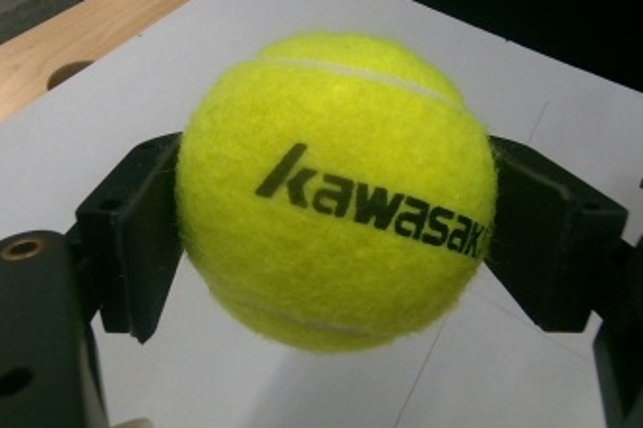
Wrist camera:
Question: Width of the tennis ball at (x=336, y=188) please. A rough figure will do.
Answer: ~68 mm

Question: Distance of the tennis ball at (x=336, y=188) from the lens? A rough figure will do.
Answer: ~75 mm

